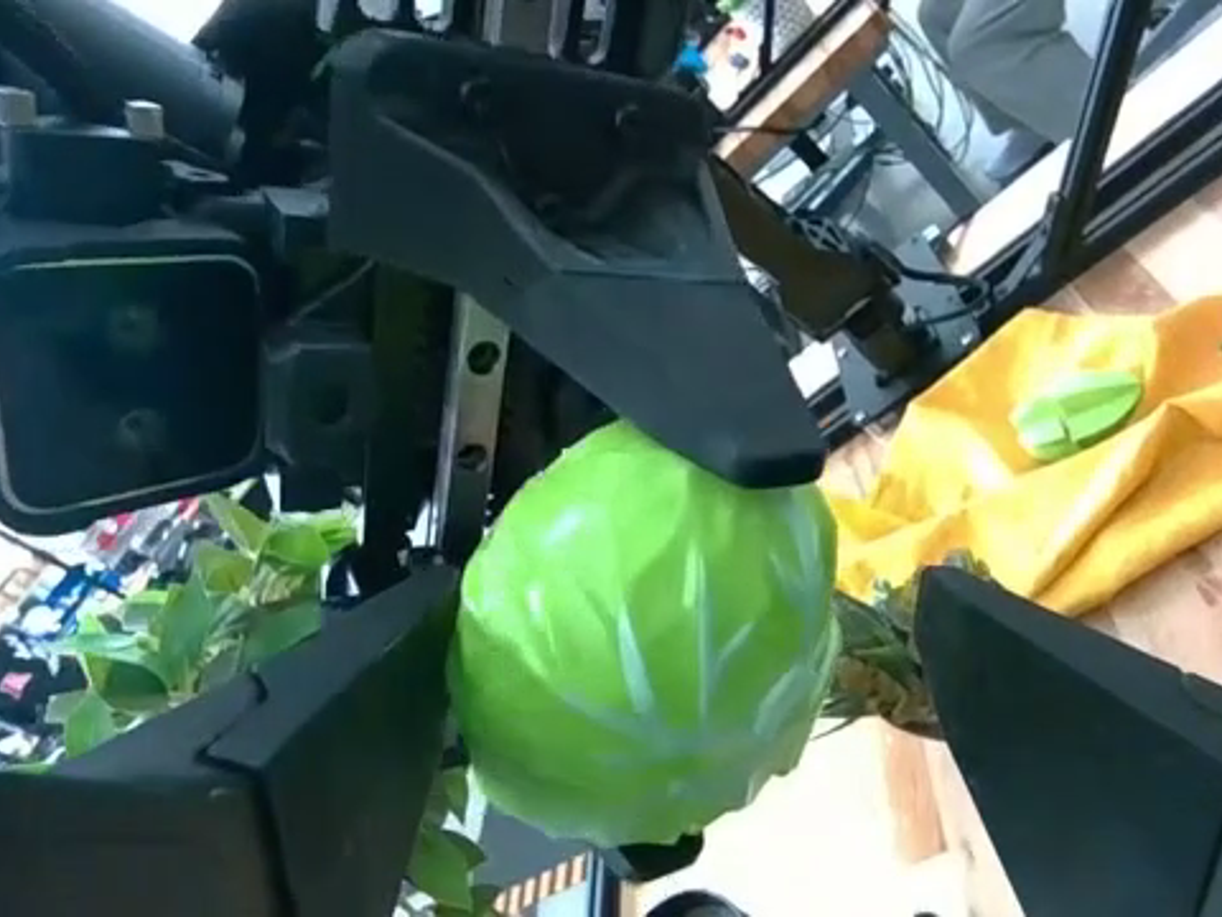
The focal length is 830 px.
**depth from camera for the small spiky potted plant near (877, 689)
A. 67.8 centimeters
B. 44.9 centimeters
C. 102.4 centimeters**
B. 44.9 centimeters

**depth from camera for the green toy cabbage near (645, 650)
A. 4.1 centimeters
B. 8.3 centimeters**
B. 8.3 centimeters

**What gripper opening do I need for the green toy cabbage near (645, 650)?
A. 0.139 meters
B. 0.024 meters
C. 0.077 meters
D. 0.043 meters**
D. 0.043 meters

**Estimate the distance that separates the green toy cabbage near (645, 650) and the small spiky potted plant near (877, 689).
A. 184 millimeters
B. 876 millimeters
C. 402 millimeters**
C. 402 millimeters

